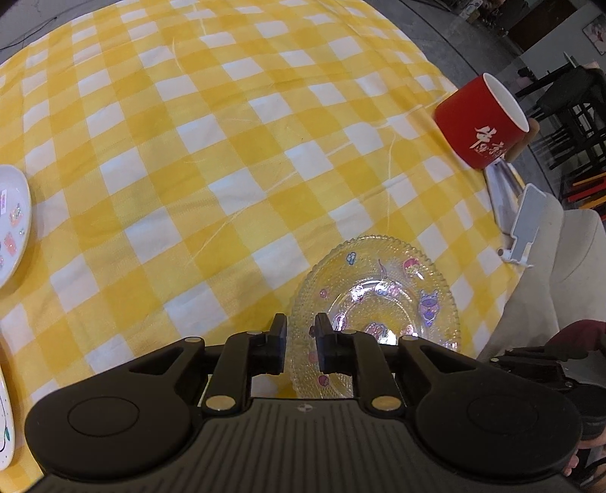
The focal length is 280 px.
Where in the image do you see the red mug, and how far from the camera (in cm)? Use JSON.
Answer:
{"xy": [481, 121], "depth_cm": 23.2}

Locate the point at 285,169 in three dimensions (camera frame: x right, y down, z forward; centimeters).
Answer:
(-1.5, -6.2, 20.4)

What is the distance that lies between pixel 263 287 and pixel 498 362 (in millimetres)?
208

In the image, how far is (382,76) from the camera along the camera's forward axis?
267 millimetres

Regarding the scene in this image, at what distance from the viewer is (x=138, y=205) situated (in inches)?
6.31

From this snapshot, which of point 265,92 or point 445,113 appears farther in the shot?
point 445,113

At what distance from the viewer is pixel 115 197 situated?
6.12 inches

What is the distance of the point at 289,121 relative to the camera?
0.711 feet

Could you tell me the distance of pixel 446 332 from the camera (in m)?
0.196

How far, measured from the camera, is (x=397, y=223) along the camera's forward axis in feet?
0.749

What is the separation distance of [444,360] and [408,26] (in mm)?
1937

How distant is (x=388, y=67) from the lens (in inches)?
10.53

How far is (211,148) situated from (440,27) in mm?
2410

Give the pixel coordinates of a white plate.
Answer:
(11,224)

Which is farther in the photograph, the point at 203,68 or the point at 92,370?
the point at 203,68

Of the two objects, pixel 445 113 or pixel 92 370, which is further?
pixel 445 113

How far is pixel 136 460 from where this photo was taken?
3.7 centimetres

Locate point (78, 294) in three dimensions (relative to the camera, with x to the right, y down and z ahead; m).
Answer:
(-0.140, 0.026, 0.132)

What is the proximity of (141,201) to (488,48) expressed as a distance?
137.53 inches
